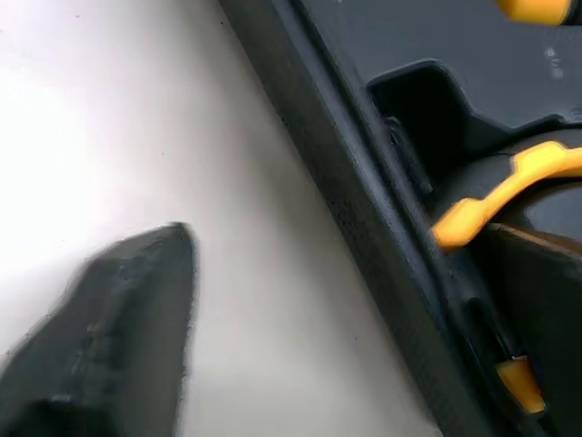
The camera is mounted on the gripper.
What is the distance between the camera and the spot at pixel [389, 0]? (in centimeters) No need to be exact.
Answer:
Roughly 10 cm.
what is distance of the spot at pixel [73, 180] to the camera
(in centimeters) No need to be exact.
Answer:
Roughly 10 cm.
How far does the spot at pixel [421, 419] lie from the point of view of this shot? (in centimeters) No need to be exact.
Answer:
Roughly 11 cm.
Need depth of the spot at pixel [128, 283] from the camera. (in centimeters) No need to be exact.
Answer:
Roughly 7 cm.
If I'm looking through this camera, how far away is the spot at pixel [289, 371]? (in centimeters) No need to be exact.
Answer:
Roughly 10 cm.
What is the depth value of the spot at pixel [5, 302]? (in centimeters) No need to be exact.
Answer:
Roughly 9 cm.
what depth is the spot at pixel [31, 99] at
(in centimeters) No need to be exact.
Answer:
Roughly 10 cm.
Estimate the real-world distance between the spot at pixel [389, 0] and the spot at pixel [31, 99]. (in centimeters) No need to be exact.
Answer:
Roughly 8 cm.
